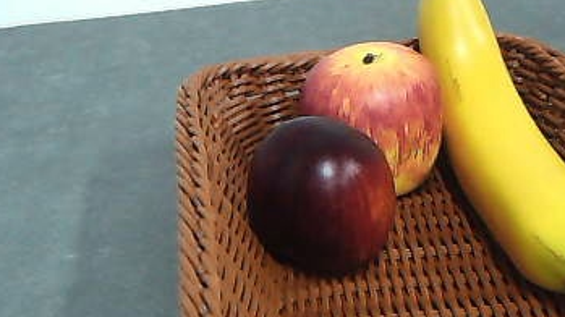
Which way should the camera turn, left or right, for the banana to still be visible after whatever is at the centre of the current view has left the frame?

right

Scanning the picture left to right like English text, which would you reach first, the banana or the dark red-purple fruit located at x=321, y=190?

the dark red-purple fruit

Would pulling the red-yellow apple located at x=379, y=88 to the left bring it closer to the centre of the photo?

yes

